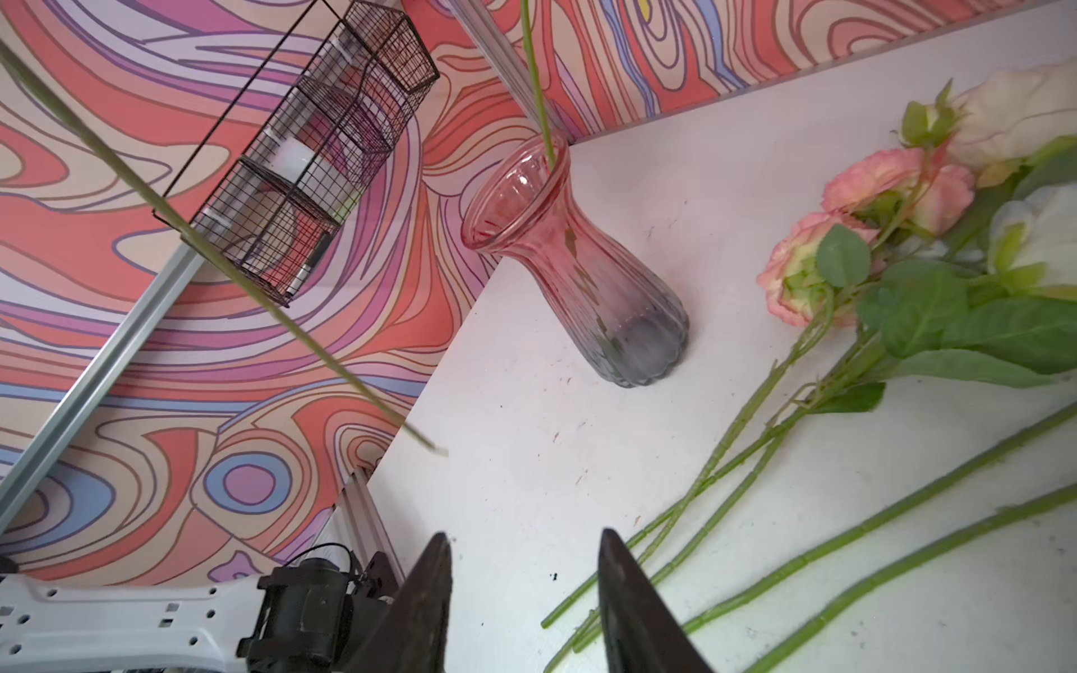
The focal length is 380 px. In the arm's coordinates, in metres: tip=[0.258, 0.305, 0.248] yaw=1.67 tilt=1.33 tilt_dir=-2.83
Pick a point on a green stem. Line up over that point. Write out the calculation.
Green stem: pixel (809, 629)
Going straight down, the gripper lands at: (768, 653)
Gap right in the picture ≈ 0.026 m
Gap up in the picture ≈ 0.007 m
Picture right, in the arm's axes = (cos(yaw), sin(yaw)) = (cos(1.67), sin(1.67)) = (-0.099, 0.995)
Picture up, in the arm's axes = (-sin(yaw), cos(yaw)) = (-0.995, -0.099)
Move = gap right × picture right + gap up × picture up = 0.026 × (-0.099, 0.995) + 0.007 × (-0.995, -0.099) = (-0.010, 0.025) m
Target = tip + move = (0.258, 0.305) + (-0.010, 0.025) = (0.248, 0.330) m
Distance to move = √((-0.010)² + 0.025²) = 0.027 m
Already lined up (within 0.02 m)? 0.027 ≥ 0.02, so no
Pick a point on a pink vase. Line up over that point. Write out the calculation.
Pink vase: pixel (622, 316)
Going straight down, the gripper lands at: (768, 653)
Gap right in the picture ≈ 0.000 m
Gap up in the picture ≈ 0.196 m
Picture right, in the arm's axes = (cos(yaw), sin(yaw)) = (cos(1.67), sin(1.67)) = (-0.099, 0.995)
Picture up, in the arm's axes = (-sin(yaw), cos(yaw)) = (-0.995, -0.099)
Move = gap right × picture right + gap up × picture up = 0.000 × (-0.099, 0.995) + 0.196 × (-0.995, -0.099) = (-0.195, -0.019) m
Target = tip + move = (0.258, 0.305) + (-0.195, -0.019) = (0.063, 0.286) m
Distance to move = √((-0.195)² + (-0.019)²) = 0.196 m
Already lined up (within 0.02 m)? 0.196 ≥ 0.02, so no
